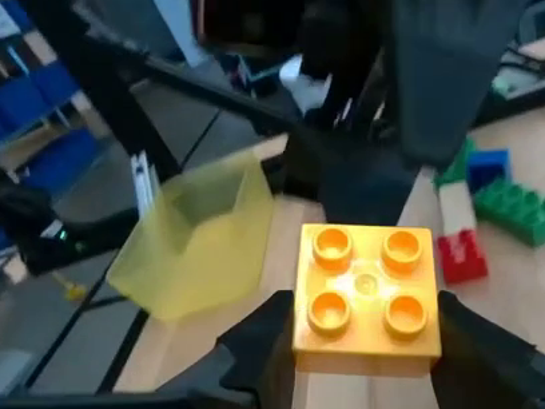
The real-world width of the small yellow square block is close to 0.031 m.
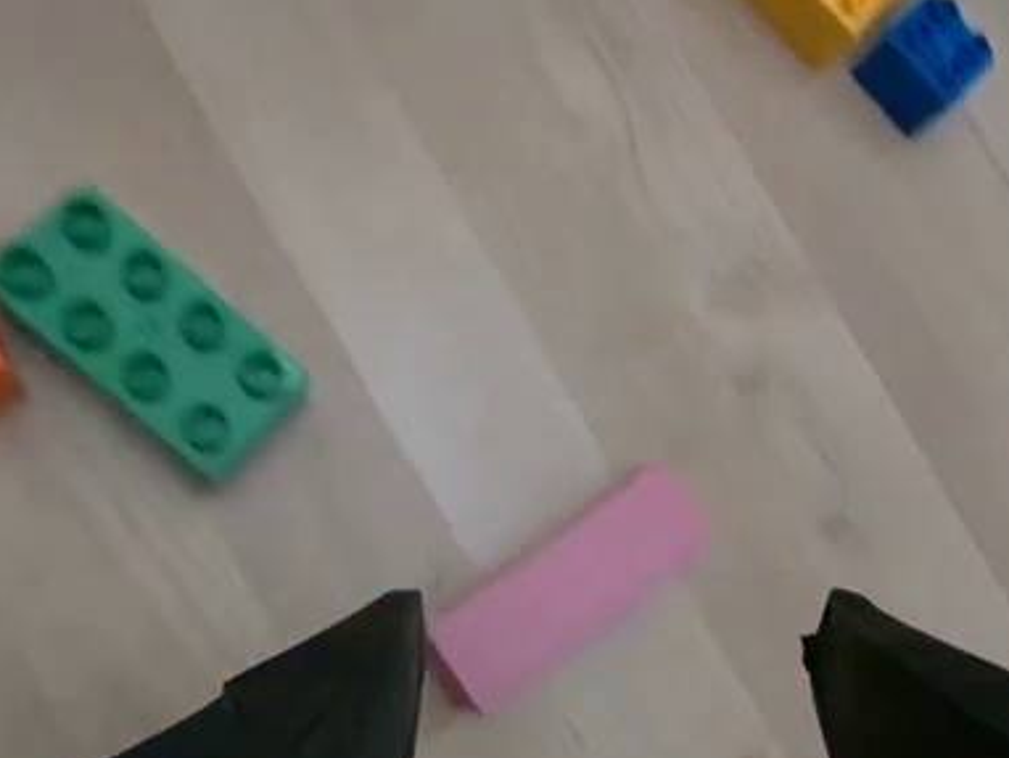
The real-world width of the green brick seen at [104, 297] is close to 0.031 m.
